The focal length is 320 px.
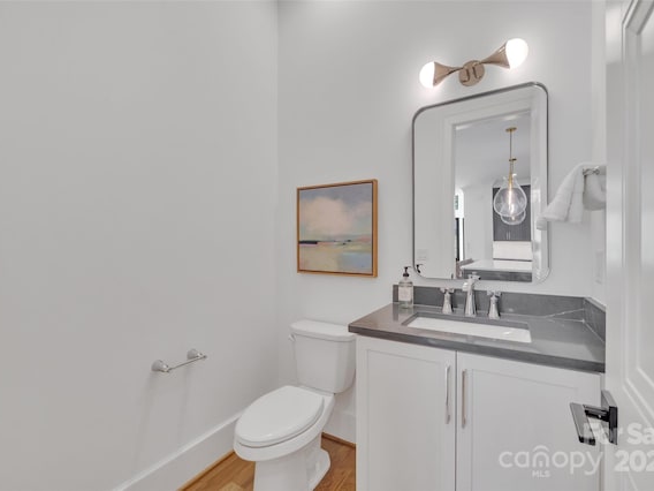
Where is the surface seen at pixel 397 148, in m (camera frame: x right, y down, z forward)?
(0.39, -0.54, 1.77)

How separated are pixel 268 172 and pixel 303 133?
343 millimetres

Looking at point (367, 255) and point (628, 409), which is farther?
point (367, 255)

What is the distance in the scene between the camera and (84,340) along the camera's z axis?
128cm

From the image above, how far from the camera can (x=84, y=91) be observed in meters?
1.26

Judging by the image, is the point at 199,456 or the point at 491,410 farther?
the point at 199,456

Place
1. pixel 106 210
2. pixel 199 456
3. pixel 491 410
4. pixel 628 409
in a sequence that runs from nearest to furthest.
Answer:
pixel 628 409 < pixel 491 410 < pixel 106 210 < pixel 199 456

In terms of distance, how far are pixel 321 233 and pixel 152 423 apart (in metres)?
1.29

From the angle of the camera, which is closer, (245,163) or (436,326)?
(436,326)

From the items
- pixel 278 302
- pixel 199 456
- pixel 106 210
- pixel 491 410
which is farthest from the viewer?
pixel 278 302

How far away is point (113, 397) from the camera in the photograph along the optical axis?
136 cm

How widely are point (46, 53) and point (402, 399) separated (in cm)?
183

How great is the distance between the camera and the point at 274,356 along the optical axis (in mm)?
2196

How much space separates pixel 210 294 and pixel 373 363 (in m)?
0.97

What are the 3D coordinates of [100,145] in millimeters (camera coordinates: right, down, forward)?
(-911, -401, 1316)

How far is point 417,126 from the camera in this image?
1.68 meters

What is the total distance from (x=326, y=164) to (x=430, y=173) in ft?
2.16

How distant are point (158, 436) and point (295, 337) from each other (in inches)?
31.2

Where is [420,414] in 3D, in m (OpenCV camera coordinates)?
(0.36, 0.64, 1.21)

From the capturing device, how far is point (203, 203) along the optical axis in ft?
5.68

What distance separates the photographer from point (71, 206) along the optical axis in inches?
48.7

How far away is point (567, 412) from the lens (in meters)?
0.98

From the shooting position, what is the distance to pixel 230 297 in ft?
6.21
